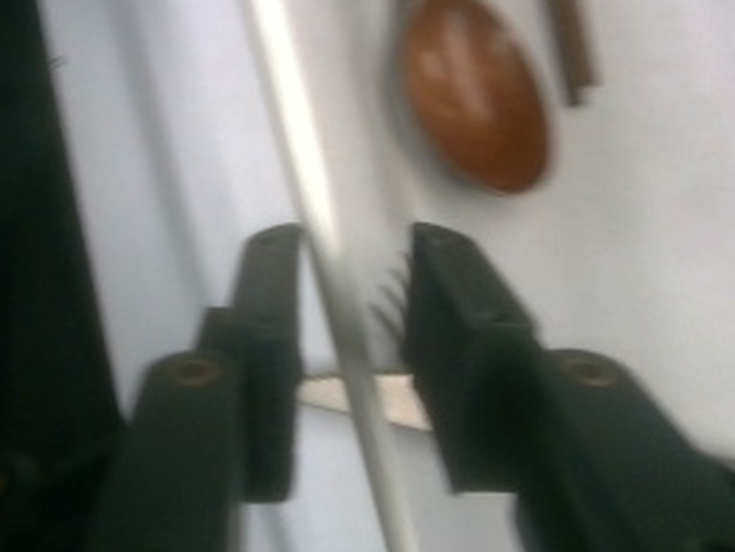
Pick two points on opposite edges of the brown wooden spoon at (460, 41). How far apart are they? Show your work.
Real span ≈ 3.2 cm
Opposite edges: (404, 70), (502, 21)
Span in pixels = sqrt((502 - 404)^2 + (70 - 21)^2) = 110 px
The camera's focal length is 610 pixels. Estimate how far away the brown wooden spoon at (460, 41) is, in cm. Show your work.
Depth = focal length * real span / span in pixels = 610 * 3.2 / 110 = 17.7 cm
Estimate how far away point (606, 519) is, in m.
0.052
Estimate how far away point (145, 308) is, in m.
0.168
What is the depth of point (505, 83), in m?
0.171
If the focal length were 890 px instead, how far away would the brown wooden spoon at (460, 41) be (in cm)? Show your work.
Depth = focal length * real span / span in pixels = 890 * 3.2 / 110 = 25.9 cm
